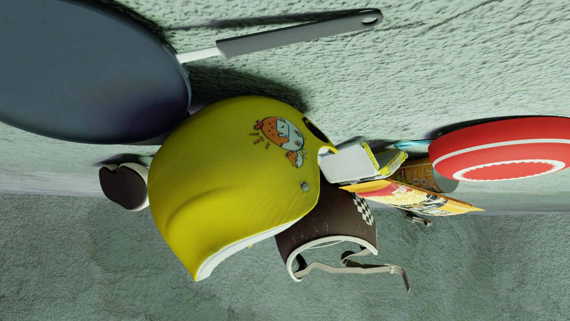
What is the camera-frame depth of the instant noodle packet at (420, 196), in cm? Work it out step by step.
Edge pixels: (340, 187), (483, 210)
Actual size parallel to the image plane ≈ 27.8 cm
Size in pixels = √((483 - 340)² + (210 - 187)²) = 145 px
Focal length ≈ 410 px
Depth = focal length · actual size / size in pixels = 410 · 27.8 / 145 = 78.6 cm
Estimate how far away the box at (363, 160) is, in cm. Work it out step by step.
Edge pixels: (319, 168), (407, 155)
Actual size parallel to the image plane ≈ 16.3 cm
Size in pixels = √((407 - 319)² + (168 - 155)²) = 89 px
Depth = focal length · actual size / size in pixels = 410 · 16.3 / 89 = 75.1 cm
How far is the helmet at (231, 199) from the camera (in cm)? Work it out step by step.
Edge pixels: (159, 233), (323, 133)
Actual size parallel to the image plane ≈ 22.0 cm
Size in pixels = √((323 - 159)² + (233 - 133)²) = 192 px
Depth = focal length · actual size / size in pixels = 410 · 22.0 / 192 = 47.0 cm
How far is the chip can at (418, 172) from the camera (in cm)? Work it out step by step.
Edge pixels: (398, 168), (458, 185)
Actual size parallel to the image plane ≈ 13.1 cm
Size in pixels = √((458 - 398)² + (185 - 168)²) = 62 px
Depth = focal length · actual size / size in pixels = 410 · 13.1 / 62 = 86.6 cm
